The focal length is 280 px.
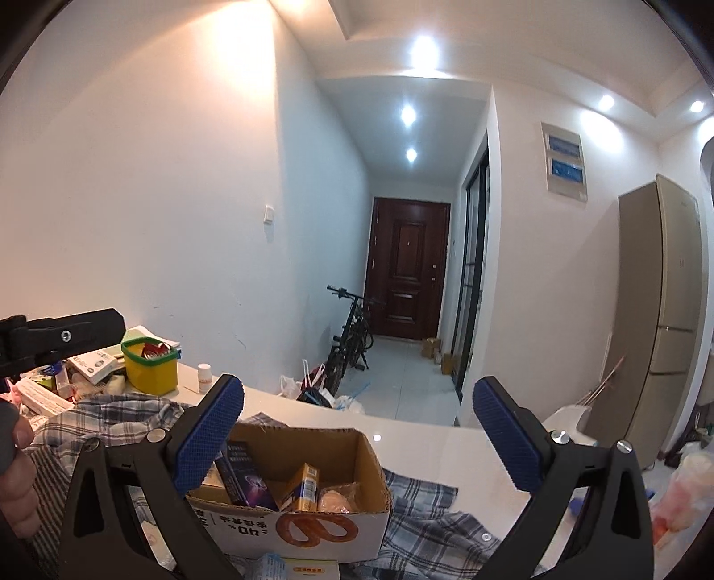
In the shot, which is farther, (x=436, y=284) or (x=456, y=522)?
(x=436, y=284)

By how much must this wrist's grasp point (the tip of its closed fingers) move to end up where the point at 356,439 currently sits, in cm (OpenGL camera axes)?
(0.0, -13.1, -16.6)

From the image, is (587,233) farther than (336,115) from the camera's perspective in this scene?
No

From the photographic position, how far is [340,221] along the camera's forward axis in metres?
2.650

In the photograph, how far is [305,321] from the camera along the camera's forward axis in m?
2.107

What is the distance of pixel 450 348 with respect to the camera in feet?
10.187

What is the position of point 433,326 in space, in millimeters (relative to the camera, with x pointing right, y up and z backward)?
(1179, -431, -4066)

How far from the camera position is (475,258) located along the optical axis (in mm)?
2392

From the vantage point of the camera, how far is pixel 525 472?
0.203 ft

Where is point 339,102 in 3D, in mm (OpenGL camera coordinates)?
(-138, 1655, -1891)

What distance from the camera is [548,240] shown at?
4.193 ft

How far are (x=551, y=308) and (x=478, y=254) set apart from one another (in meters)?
1.140

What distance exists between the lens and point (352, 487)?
0.777 feet

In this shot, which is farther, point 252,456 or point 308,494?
point 252,456

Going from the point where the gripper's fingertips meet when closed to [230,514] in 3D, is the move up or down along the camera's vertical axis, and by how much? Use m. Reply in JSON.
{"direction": "down", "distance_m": 0.140}

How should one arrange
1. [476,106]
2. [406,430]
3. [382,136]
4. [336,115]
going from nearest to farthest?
[406,430]
[476,106]
[336,115]
[382,136]

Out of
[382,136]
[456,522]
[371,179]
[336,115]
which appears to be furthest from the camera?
[371,179]

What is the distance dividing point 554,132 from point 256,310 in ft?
7.096

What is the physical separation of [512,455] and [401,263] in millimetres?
4140

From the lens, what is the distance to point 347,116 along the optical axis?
2.148 metres

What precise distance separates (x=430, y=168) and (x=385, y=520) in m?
3.725

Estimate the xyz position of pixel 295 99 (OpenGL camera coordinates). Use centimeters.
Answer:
(-37.7, 123.8, -135.2)

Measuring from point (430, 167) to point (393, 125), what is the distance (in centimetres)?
114.7

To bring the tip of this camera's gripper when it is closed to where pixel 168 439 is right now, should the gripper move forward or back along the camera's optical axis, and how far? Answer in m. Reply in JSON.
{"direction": "back", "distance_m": 0.066}

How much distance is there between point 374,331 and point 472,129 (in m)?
3.172

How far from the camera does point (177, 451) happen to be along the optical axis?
60 mm

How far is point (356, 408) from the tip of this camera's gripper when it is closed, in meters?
1.610
